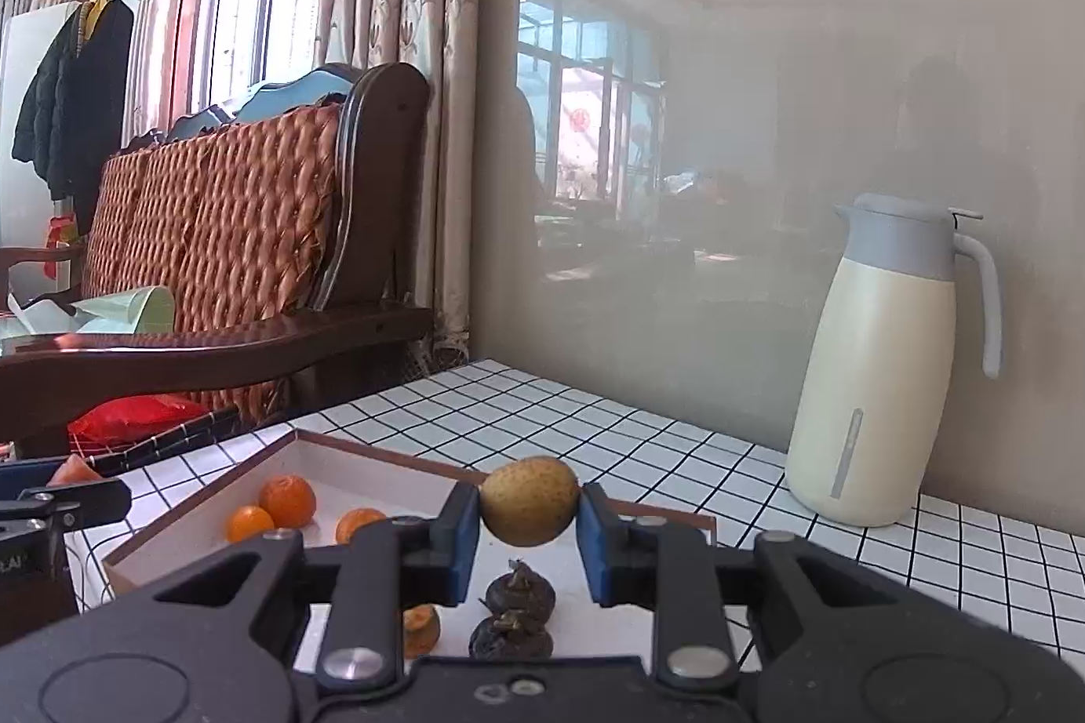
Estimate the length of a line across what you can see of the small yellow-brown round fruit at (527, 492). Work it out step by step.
Physical size ≈ 2.0 cm
Edges: (520, 460), (540, 543)
Size in pixels = √((540 - 520)² + (543 - 460)²) = 85 px
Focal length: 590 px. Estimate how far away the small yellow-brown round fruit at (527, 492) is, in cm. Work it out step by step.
Distance = focal length × physical size / size in pixels = 590 × 2.0 / 85 = 13.9 cm
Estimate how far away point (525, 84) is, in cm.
72.1
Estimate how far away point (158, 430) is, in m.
0.73
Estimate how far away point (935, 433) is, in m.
0.41
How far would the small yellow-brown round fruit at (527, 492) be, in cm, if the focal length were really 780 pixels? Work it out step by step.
Distance = focal length × physical size / size in pixels = 780 × 2.0 / 85 = 18.4 cm
